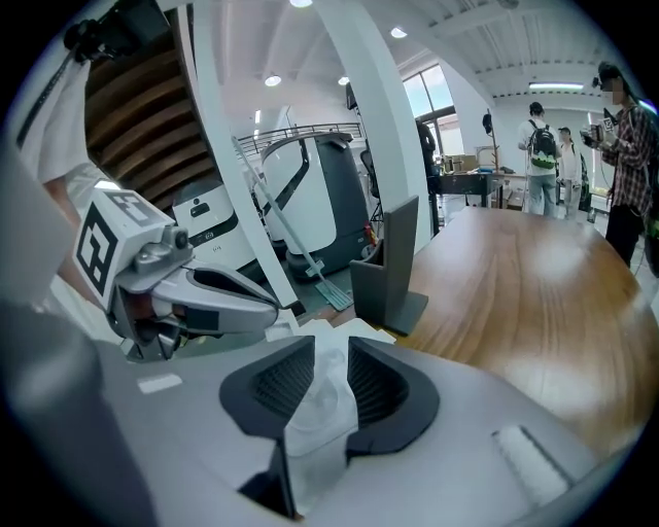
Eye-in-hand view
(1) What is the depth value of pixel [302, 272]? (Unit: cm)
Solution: 116.4 cm
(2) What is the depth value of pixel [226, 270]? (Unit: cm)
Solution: 14.8 cm
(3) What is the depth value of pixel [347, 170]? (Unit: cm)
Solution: 100.8 cm
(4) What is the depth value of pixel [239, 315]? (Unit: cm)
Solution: 10.7 cm
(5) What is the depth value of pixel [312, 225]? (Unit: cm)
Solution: 104.4 cm
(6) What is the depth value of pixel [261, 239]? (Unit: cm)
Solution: 69.9 cm
